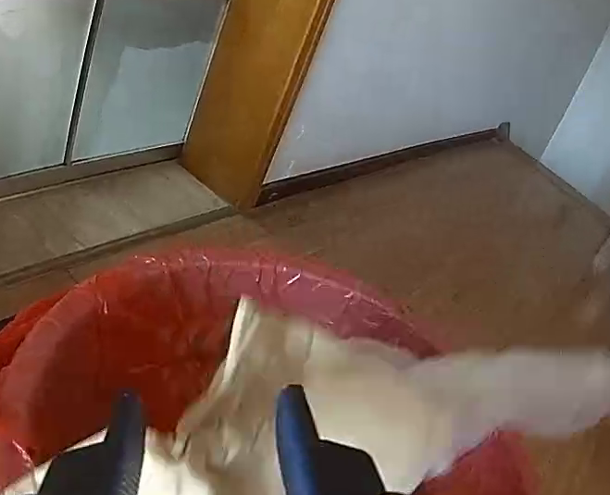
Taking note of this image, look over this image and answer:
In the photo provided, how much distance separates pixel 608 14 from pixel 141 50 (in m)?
4.62

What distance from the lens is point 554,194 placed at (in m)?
3.39

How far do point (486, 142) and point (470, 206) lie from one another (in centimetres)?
128.2

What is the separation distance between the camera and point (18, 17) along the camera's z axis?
1.06 m

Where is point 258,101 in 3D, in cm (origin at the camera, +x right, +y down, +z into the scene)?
(-12.1, -40.6, 154.3)

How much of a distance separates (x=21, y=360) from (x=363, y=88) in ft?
5.78

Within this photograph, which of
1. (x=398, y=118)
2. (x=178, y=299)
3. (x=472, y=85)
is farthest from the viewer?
(x=472, y=85)

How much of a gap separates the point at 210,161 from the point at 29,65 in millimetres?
668

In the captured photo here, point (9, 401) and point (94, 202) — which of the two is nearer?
point (9, 401)

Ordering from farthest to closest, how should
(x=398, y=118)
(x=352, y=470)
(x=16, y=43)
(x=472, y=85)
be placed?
(x=472, y=85) > (x=398, y=118) > (x=16, y=43) > (x=352, y=470)

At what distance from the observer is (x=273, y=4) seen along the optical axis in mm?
1421

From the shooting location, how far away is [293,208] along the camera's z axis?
6.111 feet

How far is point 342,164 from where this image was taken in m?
2.10

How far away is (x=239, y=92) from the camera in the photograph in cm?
156.9

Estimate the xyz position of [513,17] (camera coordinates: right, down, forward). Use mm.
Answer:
(1077, -1139, 2557)

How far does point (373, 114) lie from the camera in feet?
6.67

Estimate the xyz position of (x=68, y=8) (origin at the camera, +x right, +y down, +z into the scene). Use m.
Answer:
(-0.525, -0.559, 1.145)

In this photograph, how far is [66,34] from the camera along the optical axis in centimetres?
118.9

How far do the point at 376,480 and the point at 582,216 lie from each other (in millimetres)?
3733

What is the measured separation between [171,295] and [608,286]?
9.224ft

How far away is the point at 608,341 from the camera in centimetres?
211.9

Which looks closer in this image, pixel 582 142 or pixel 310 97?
pixel 310 97

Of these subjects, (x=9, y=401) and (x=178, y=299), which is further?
(x=178, y=299)
